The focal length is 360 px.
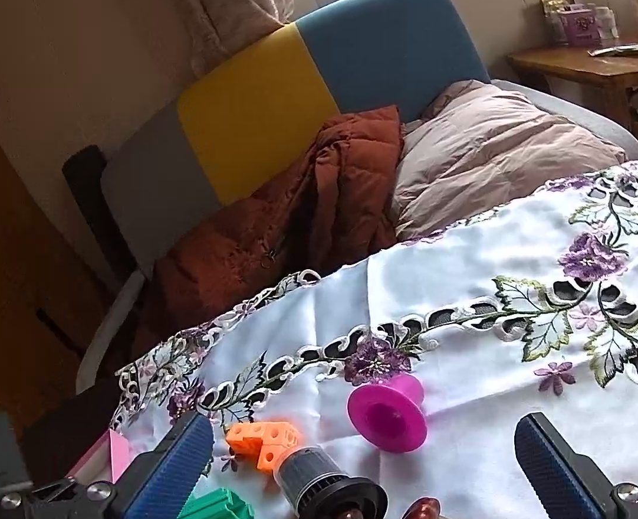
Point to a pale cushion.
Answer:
[496, 149]

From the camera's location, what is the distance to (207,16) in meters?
0.849

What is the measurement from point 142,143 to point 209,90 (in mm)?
251

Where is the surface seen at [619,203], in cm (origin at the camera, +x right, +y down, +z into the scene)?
(29.8, -7.0, 27.2)

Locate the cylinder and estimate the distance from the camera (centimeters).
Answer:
(325, 491), 16.3 centimeters

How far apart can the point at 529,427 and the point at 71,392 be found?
1.444 metres

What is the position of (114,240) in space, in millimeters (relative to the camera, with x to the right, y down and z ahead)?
(-701, -84, 1099)

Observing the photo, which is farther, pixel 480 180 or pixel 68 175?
pixel 68 175

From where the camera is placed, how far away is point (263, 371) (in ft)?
1.115

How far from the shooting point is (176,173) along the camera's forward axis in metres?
0.921

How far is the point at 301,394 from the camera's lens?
0.297 meters

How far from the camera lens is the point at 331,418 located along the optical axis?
261 millimetres

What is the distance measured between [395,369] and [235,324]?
0.780 ft

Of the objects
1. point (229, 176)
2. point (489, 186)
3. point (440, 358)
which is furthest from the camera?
point (229, 176)

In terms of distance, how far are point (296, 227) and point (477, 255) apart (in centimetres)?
37.1

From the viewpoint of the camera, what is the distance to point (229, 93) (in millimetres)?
834

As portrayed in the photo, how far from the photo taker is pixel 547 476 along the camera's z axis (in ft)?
0.232

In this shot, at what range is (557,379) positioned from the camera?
19.0cm

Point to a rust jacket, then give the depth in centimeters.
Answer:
(307, 214), 63.2 centimeters

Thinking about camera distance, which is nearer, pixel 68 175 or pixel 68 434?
pixel 68 434
